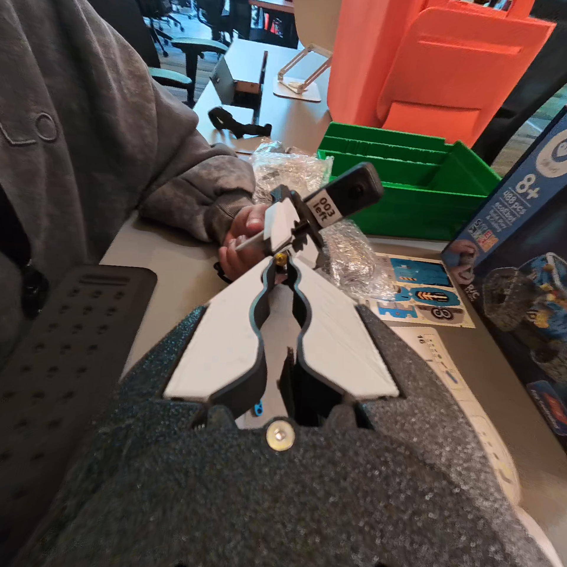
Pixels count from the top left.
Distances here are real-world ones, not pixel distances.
Next, the distance between the spot at (449, 197) and the spot at (37, 242). Reply in plain English.
=> The distance is about 0.518 m.
Are the camera and the spot at (180, 381) separated by more than 0.04 m?
=> yep
Looking at this photo, what's the depth of the spot at (376, 246)? Reply in plain English.
=> Somewhere near 0.417 m.
